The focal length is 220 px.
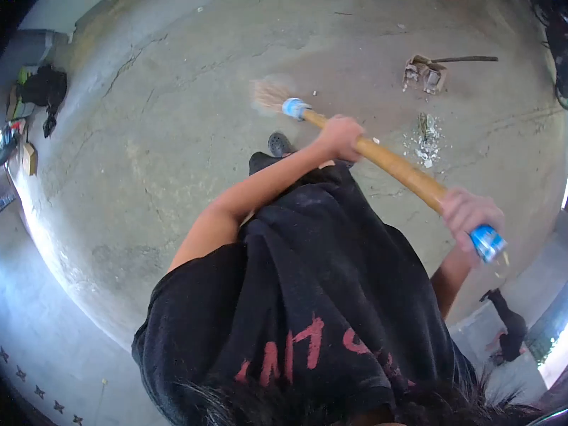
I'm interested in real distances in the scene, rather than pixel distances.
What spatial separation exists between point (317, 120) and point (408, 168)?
32.2cm

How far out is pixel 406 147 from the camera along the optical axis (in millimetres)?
1167

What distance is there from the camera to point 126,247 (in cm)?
132.7

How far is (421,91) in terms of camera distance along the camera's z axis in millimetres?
992

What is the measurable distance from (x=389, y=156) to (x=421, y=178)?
0.071 meters

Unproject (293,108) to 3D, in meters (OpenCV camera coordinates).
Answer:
(0.026, -0.313, 0.601)

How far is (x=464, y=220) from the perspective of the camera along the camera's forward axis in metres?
0.173

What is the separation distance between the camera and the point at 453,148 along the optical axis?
1.136 meters

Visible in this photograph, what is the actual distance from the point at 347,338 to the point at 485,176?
197.3cm

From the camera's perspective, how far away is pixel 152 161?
1156mm

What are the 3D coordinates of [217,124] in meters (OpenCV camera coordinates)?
(-0.376, -0.491, 1.112)

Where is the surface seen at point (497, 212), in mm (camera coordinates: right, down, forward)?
(229, 0, 150)

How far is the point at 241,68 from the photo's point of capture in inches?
38.35

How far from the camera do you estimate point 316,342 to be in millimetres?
124

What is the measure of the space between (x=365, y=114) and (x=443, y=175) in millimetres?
744

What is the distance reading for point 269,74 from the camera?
983mm
